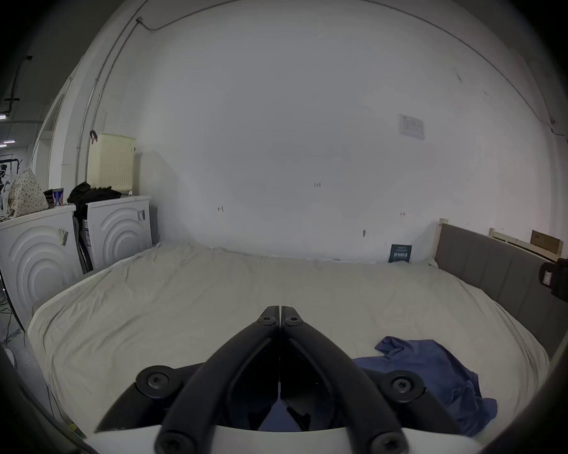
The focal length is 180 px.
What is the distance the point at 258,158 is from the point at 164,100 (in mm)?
1097

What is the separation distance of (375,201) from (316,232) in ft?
1.439

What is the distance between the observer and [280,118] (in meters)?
1.028

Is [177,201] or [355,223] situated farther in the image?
[177,201]

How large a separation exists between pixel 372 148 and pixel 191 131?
1290 mm

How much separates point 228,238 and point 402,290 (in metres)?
1.103

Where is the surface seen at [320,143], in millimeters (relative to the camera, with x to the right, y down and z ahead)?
(229, -524, 1034)

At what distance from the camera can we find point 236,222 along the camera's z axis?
1189mm

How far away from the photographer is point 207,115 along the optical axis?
107.1 cm

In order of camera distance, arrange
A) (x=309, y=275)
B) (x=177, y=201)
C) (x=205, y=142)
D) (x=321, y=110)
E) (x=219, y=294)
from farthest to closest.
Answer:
1. (x=177, y=201)
2. (x=205, y=142)
3. (x=321, y=110)
4. (x=309, y=275)
5. (x=219, y=294)

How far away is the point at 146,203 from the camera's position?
109.4 cm

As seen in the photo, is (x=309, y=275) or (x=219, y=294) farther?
(x=309, y=275)

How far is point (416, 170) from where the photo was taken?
38.66 inches

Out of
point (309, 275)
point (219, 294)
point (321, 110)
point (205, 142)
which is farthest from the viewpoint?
point (205, 142)

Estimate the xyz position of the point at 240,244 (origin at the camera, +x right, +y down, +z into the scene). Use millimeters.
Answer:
(-303, 122, 1216)

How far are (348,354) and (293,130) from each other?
116.4 centimetres

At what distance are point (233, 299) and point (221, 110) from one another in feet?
3.994

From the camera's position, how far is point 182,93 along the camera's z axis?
1.053 m

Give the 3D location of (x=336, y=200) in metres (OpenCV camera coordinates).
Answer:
(0.327, -0.169, 1.089)

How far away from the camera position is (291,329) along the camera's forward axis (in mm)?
80

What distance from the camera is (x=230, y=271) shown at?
2.655ft

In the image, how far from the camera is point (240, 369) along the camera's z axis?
0.051m

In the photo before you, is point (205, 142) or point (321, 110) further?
point (205, 142)
